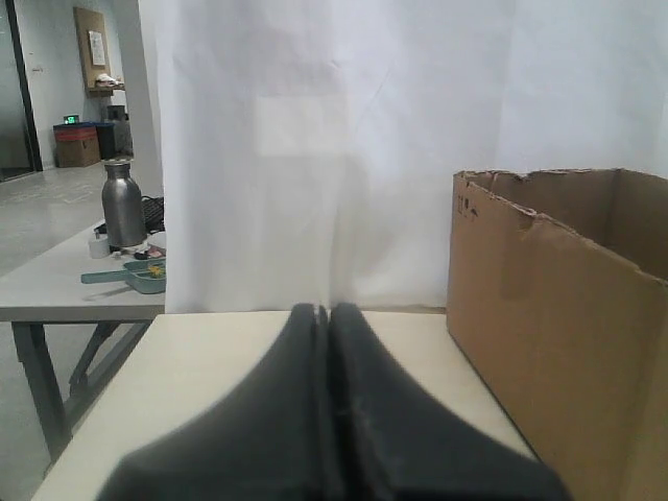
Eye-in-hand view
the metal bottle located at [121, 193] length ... 0.18 m
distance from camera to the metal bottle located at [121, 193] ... 1.07 m
